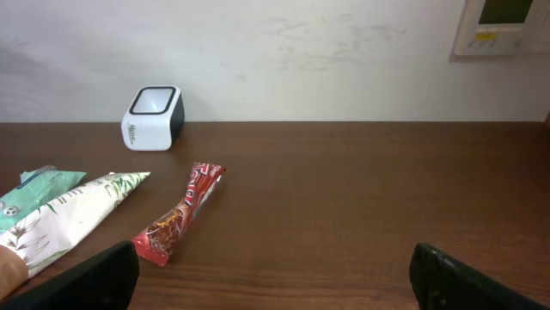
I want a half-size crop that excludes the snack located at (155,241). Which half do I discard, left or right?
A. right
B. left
B
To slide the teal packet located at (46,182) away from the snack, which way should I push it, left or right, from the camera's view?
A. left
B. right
A
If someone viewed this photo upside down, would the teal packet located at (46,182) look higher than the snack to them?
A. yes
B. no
B
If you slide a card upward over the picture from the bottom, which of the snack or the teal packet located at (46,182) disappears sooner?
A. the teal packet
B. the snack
B
